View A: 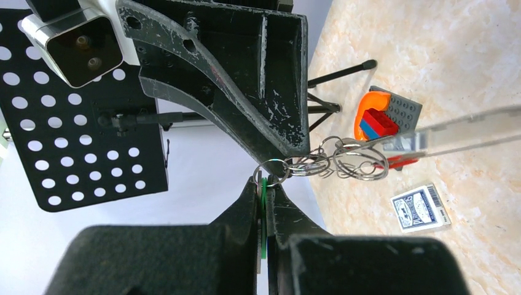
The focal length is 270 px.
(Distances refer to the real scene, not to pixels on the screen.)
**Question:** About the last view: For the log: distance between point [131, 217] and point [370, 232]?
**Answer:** Roughly 25.7 inches

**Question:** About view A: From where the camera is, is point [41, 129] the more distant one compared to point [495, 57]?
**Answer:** Yes

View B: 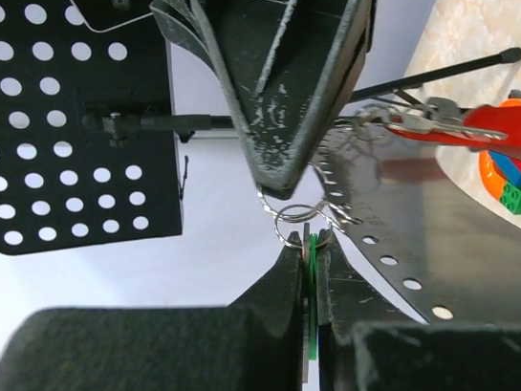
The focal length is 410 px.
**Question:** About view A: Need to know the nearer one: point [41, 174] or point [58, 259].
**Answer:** Point [41, 174]

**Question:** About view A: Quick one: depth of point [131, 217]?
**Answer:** Roughly 30.5 inches

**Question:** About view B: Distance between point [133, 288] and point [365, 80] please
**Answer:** Roughly 24.9 inches

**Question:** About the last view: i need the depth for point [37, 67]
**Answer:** Roughly 21.7 inches

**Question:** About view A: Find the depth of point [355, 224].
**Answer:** Roughly 25.7 inches

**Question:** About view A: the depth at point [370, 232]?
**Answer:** Roughly 23.7 inches

